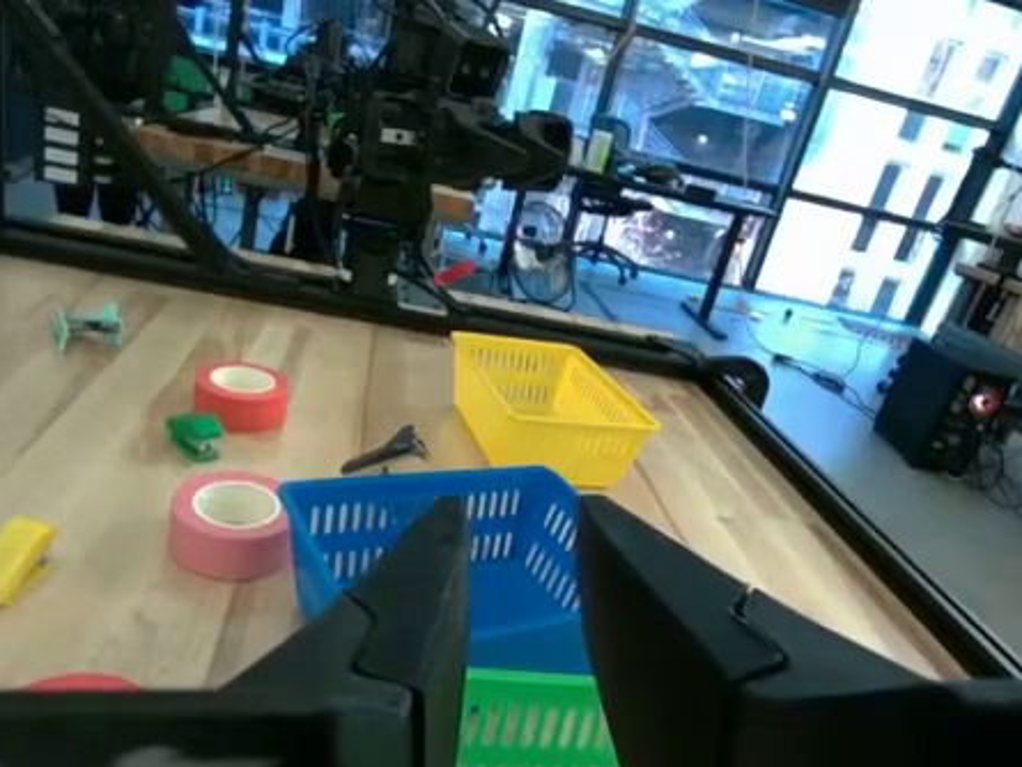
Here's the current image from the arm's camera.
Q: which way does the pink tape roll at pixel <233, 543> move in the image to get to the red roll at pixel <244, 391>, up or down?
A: up
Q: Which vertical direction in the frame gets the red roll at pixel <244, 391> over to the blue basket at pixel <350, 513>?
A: down
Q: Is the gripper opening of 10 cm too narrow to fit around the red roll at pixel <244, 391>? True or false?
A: False.
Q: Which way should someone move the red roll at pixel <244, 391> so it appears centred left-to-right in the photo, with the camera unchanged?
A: right
